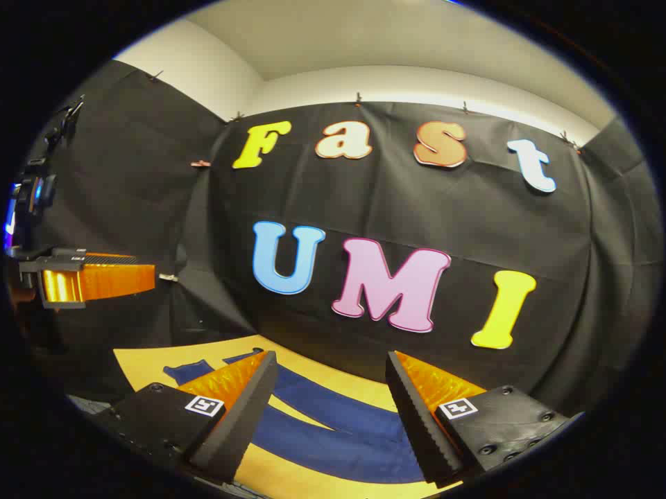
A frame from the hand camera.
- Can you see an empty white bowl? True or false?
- false
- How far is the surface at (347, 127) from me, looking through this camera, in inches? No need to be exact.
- The distance between the lens and the surface at (347, 127) is 32 inches.
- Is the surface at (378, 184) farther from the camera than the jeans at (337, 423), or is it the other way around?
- From the camera's viewpoint, the farther of the surface at (378, 184) and the jeans at (337, 423) is the surface at (378, 184).
